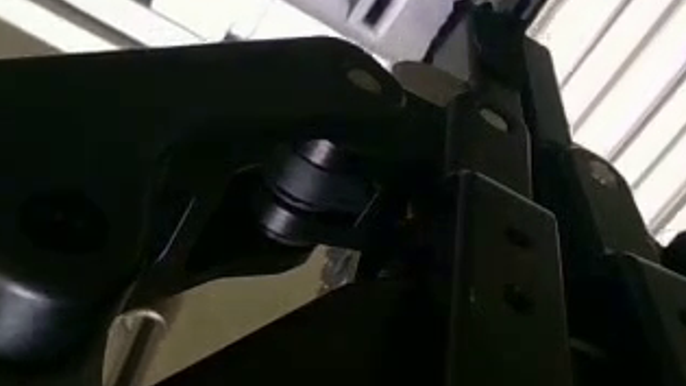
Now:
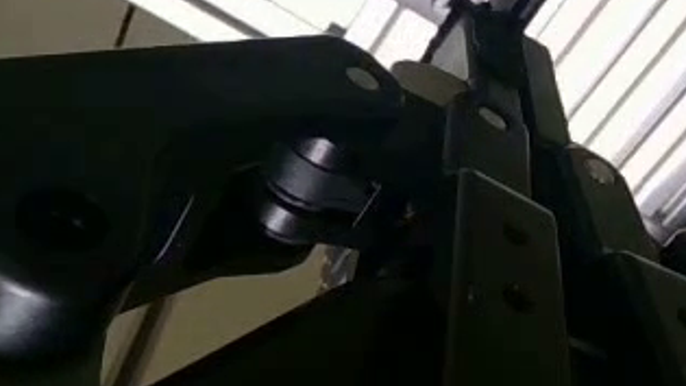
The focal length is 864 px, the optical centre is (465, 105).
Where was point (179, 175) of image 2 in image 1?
on the gripper
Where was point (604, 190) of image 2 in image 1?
on the gripper
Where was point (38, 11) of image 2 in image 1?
out of view
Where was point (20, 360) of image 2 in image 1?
on the gripper
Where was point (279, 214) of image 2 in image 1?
on the gripper
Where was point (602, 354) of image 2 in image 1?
on the gripper
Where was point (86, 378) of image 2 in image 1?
on the gripper
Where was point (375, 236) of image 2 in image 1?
on the gripper
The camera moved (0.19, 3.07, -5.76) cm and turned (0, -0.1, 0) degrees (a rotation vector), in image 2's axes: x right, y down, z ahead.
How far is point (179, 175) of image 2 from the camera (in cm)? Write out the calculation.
In image 1: it moves with the camera, so can't triangulate
Depth by eye ≈ 8.9 cm
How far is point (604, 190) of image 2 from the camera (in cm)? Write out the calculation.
In image 1: it moves with the camera, so can't triangulate
Depth by eye ≈ 12.1 cm
